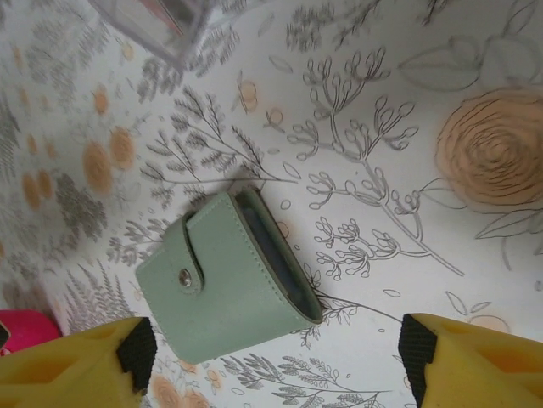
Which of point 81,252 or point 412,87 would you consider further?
point 81,252

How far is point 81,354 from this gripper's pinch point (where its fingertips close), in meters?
0.05

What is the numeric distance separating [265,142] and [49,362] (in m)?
0.12

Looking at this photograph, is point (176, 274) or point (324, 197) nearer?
point (324, 197)

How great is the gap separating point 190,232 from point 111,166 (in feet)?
0.36

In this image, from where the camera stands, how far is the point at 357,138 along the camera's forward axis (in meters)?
0.13

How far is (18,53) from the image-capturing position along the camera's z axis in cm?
29.1

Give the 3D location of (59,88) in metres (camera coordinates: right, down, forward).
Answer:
(-0.172, -0.092, 0.263)

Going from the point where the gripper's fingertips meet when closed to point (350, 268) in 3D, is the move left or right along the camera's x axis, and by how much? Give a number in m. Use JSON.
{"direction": "right", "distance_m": 0.033}

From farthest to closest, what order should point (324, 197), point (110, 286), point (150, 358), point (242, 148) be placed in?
point (110, 286), point (242, 148), point (324, 197), point (150, 358)

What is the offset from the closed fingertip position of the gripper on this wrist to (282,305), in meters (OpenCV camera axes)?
(0.003, 0.011, 0.057)

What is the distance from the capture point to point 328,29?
13.1 centimetres

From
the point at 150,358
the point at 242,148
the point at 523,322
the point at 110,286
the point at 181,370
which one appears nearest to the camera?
the point at 150,358

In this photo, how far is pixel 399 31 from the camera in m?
0.12

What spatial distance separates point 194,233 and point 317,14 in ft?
0.39

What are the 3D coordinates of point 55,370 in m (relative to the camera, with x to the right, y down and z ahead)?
(-0.046, 0.035, 0.069)

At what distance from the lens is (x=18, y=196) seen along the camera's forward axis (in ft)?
1.21

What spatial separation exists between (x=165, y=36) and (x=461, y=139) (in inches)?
6.05

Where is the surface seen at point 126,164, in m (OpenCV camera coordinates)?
(-0.103, -0.028, 0.232)

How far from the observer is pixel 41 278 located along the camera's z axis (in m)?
0.39

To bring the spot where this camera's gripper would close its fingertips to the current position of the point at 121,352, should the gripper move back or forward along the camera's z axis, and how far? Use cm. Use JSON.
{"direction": "back", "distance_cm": 1.9}

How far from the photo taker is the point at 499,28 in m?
0.10

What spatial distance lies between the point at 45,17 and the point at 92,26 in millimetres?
67

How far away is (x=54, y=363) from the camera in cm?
6.9

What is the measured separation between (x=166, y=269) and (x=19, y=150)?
0.862 ft

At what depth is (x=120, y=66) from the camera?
0.696 ft

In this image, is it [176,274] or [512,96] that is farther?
[176,274]
